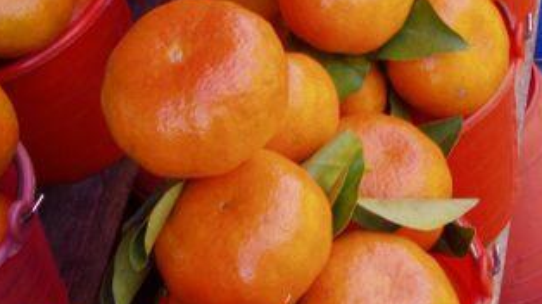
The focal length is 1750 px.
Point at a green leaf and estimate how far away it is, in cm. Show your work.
Position in the image: (411, 213)
Endpoints: (356, 216), (477, 202)
Apparent span = √((477 − 356)² + (216 − 202)²) = 122 px
Actual span ≈ 5.6 cm
Distance = focal length × actual span / apparent span = 1750 × 5.6 / 122 = 80.3 cm
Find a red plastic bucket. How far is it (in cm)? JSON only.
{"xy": [73, 78], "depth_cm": 90.1}
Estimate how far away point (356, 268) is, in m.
0.774
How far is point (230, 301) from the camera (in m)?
0.751
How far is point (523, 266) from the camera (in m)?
1.240
